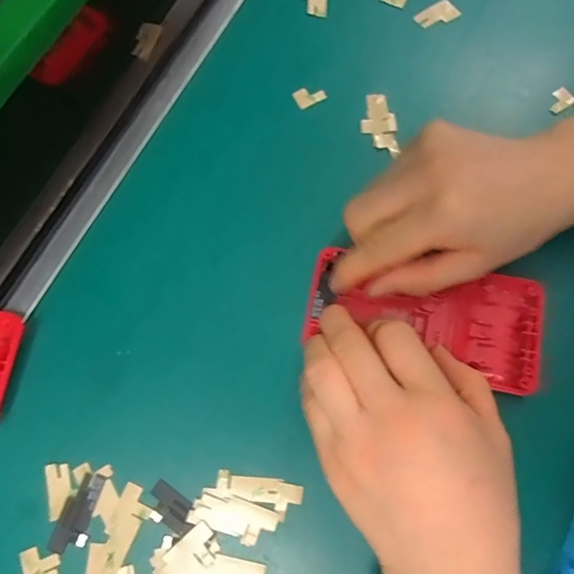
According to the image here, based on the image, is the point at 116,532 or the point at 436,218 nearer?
the point at 436,218

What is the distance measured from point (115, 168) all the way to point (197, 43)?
0.333 ft

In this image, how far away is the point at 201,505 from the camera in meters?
0.250

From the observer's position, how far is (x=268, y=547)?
0.245 metres

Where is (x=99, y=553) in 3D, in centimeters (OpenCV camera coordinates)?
(-9.3, 13.3, 24.5)

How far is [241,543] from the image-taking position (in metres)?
0.245

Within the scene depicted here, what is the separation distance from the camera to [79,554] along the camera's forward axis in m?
0.246

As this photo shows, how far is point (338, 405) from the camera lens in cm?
21.5

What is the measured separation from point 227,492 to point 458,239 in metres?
0.170

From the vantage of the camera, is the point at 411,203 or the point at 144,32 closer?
the point at 411,203

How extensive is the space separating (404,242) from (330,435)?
0.096 metres

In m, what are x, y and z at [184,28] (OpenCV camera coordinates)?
(-0.069, -0.174, 0.332)

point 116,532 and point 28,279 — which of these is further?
point 28,279

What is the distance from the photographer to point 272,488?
252mm

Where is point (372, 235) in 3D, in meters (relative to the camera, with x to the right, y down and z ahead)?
(0.042, -0.026, 0.246)

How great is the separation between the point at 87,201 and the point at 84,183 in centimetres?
1.2

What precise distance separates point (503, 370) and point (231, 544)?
16.6cm

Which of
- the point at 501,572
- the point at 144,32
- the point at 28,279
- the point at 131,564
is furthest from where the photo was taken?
the point at 144,32

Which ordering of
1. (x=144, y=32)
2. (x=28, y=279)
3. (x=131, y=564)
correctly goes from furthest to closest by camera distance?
1. (x=144, y=32)
2. (x=28, y=279)
3. (x=131, y=564)

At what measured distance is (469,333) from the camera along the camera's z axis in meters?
0.269

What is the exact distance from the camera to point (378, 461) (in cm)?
20.5

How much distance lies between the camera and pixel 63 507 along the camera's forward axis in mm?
251

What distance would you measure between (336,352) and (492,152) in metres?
0.123
